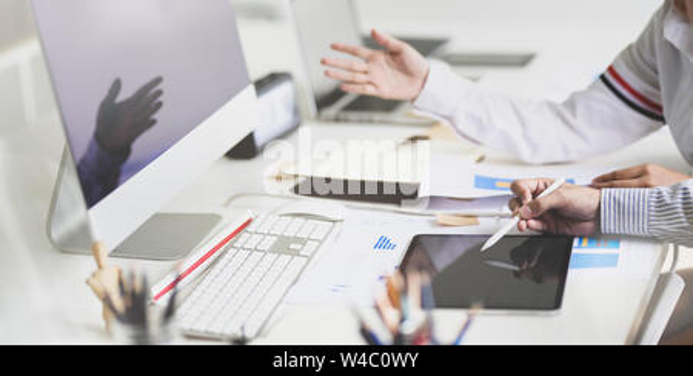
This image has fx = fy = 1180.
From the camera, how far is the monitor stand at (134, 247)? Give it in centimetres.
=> Close to 173.9 cm.
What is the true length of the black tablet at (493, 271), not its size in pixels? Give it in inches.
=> Probably 9.0 in.
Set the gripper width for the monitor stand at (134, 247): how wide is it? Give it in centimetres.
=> Just about 22.9 cm.
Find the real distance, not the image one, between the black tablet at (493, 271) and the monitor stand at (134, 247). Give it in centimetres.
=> Roughly 52.8 cm in a straight line.
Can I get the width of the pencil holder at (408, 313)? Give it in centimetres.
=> 9.2 cm
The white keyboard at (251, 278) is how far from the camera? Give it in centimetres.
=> Roughly 160.4 cm.
